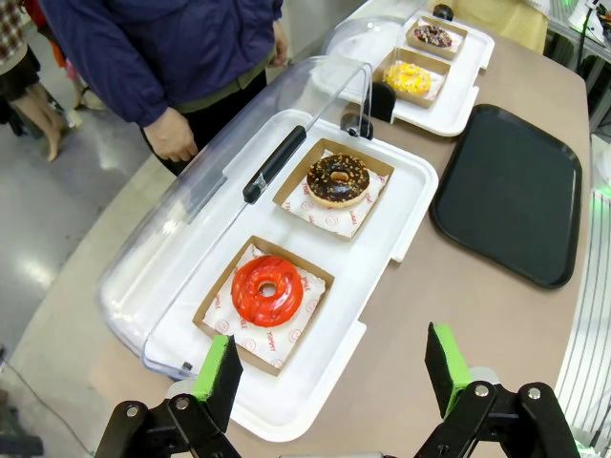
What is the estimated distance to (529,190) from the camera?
1.678 ft

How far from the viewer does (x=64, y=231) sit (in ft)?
5.422

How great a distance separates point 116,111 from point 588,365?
1.047m

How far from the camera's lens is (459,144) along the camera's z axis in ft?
1.826

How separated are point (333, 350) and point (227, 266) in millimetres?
177

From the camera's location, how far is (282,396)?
0.388 metres

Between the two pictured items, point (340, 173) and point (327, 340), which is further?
point (340, 173)

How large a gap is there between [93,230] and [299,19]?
1.621m

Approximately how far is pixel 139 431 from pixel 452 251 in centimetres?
47.1

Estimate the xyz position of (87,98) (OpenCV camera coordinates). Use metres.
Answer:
(-1.586, -0.985, 2.027)

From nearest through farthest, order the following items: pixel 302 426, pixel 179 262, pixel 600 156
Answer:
1. pixel 179 262
2. pixel 302 426
3. pixel 600 156

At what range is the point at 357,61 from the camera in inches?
16.49

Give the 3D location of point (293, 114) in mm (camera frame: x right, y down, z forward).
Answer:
(-13, -134, 369)

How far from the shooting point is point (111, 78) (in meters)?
0.501

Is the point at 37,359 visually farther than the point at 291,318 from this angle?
Yes

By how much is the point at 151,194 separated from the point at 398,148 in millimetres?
1498

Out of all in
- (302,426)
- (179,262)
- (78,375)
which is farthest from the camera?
(78,375)

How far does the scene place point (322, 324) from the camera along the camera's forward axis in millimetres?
428

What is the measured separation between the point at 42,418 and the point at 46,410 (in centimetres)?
5.3

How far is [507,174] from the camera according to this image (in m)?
0.528

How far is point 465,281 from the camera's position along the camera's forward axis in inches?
17.60

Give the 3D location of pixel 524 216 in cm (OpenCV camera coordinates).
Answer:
(35.9, -3.0, 48.9)

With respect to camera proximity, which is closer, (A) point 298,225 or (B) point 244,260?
(B) point 244,260
